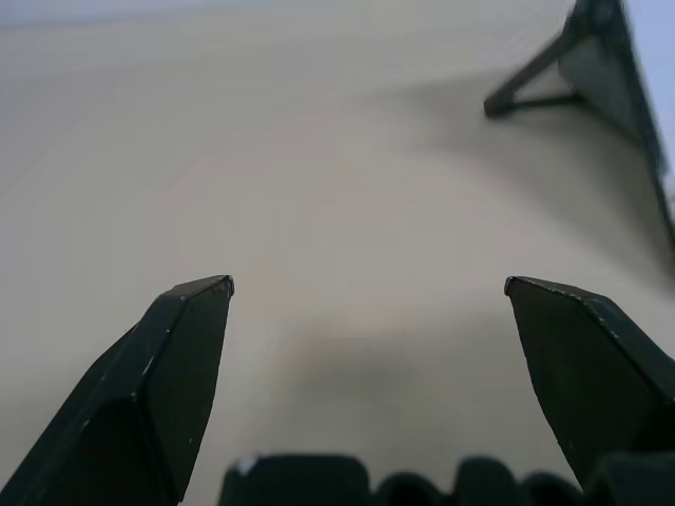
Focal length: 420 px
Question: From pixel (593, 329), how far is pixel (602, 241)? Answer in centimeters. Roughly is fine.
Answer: 12cm

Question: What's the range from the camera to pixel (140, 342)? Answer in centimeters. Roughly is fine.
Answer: 6cm

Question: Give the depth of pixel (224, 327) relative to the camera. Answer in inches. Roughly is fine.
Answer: 4in

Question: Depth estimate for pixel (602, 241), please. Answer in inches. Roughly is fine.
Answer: 7in

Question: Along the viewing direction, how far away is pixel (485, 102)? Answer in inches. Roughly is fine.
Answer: 9in

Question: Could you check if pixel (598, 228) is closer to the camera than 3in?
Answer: nope

